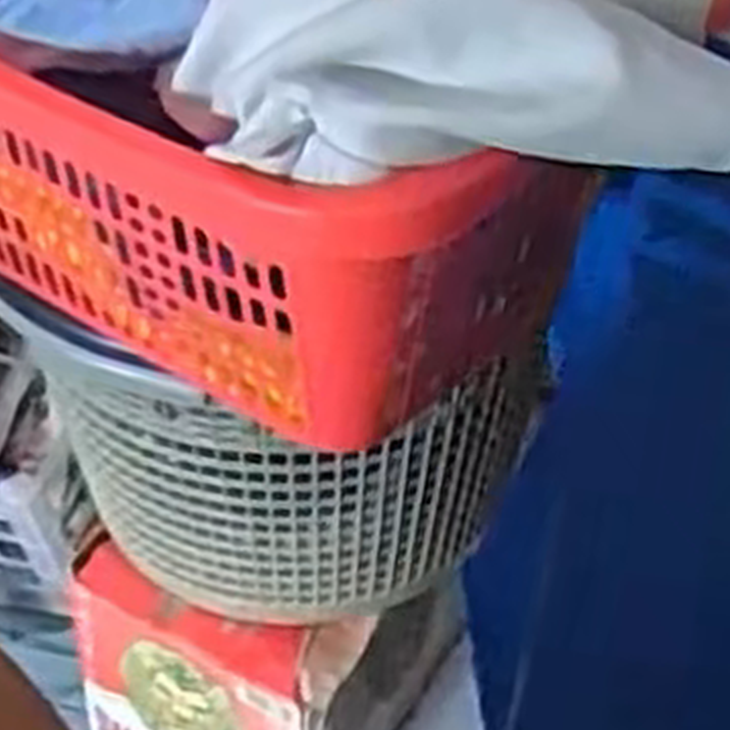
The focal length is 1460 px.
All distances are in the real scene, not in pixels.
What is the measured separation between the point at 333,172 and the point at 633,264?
0.496ft

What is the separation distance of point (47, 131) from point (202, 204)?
0.105m

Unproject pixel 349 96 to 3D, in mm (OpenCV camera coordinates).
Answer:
(-7, -122, 659)

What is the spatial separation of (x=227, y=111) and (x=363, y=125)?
10.8cm

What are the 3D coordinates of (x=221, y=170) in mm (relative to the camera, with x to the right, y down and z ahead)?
(-67, -91, 683)

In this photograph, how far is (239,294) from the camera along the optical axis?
758 mm

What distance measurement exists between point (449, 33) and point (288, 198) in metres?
0.112

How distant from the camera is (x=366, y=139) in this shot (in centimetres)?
65.8

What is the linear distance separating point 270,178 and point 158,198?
0.096 meters

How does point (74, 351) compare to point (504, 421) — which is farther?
point (504, 421)

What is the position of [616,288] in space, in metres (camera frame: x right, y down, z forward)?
(0.122, -0.037, 0.698)

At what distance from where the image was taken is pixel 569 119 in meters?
0.635

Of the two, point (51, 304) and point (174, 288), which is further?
point (51, 304)

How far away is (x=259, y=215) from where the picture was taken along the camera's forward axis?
26.82 inches

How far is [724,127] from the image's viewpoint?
650 millimetres

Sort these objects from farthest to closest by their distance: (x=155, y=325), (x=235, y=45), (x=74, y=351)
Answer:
(x=74, y=351) → (x=155, y=325) → (x=235, y=45)

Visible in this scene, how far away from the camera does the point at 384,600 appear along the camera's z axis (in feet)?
3.784

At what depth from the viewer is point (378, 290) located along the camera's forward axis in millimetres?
757

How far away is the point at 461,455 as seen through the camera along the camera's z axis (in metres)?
1.066

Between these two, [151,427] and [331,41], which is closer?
[331,41]

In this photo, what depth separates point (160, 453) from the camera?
104.8cm

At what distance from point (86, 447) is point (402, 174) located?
0.546 metres

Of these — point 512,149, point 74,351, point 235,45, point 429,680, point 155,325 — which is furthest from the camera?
point 429,680
